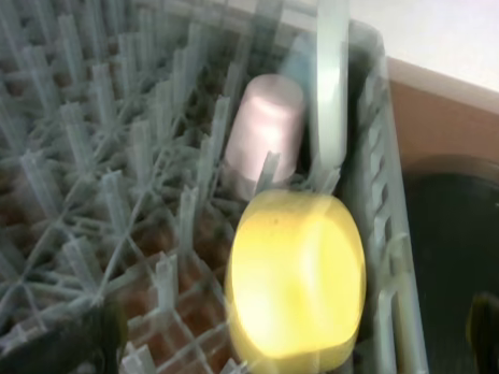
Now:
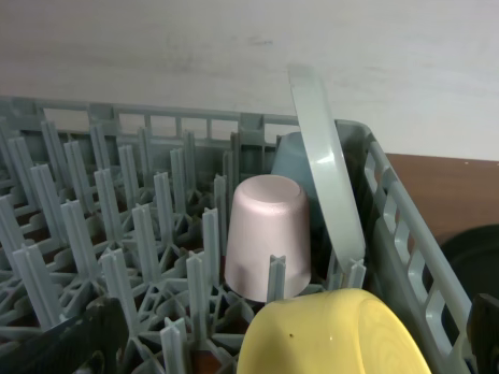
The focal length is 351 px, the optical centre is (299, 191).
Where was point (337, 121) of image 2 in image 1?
[353, 25]
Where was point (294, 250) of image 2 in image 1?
[287, 148]
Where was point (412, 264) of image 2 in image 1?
[377, 179]
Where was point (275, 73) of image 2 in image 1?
out of view
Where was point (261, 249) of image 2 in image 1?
[261, 143]
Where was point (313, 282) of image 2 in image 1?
[297, 171]
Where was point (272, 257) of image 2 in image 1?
[269, 152]
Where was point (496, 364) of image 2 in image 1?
on the gripper
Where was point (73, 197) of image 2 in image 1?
[89, 45]
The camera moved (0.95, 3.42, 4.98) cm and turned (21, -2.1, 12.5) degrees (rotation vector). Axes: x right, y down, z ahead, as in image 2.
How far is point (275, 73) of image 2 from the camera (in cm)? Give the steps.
Match in image 1: out of view, so can't triangulate
Depth ≈ 56.4 cm
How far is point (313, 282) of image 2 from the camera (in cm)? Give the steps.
Match in image 1: (297, 171)
Lens distortion: small
Without the rotation = (297, 171) rotated by (-21, 2.1, -12.5) degrees = (320, 302)
Disparity in y = 302 − 282 = 20 px
Pixels from centre = 302 − 191 = 111 px
Depth = (focal length × move down − pixels from centre × move ahead) / disparity = (351 × 3.42 − 111 × 4.98) / 20 = (1200.42 − 552.78) / 20 = 647.64 / 20 = 32.4 cm
